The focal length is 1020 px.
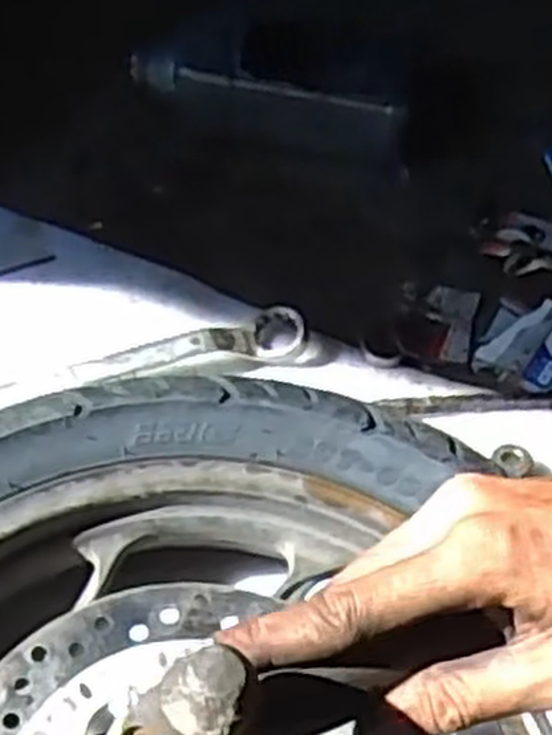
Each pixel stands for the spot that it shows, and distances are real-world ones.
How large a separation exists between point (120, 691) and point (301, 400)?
188 mm

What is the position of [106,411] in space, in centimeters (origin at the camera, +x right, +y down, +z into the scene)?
(-8.8, 2.3, 52.9)

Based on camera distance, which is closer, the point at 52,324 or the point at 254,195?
the point at 52,324

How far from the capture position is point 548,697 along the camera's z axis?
12.00 inches

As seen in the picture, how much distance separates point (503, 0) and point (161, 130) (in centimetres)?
30.8

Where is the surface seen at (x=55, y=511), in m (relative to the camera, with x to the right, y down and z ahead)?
(-0.113, 0.073, 0.509)

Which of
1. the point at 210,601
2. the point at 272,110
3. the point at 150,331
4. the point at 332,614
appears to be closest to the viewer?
the point at 332,614

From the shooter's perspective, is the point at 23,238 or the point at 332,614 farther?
the point at 23,238

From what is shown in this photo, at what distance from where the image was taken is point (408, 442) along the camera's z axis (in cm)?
52.4

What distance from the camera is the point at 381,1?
33.96 inches

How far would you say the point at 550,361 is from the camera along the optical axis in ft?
2.26

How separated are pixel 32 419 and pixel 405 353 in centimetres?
27.2

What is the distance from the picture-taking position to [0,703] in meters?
0.42

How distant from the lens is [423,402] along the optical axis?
66.1 centimetres

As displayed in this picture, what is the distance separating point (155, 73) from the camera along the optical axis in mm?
783

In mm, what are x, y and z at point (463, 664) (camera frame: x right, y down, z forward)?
(60, 94, 318)

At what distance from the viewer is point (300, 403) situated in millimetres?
542

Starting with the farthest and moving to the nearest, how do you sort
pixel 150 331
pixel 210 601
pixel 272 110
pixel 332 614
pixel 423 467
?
pixel 272 110 > pixel 150 331 > pixel 423 467 > pixel 210 601 > pixel 332 614

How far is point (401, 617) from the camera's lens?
11.82 inches

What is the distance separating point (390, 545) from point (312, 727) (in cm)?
6.7

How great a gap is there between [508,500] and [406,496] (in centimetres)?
19.3

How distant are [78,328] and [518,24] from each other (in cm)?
46.6

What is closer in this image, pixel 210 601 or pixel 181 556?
pixel 210 601
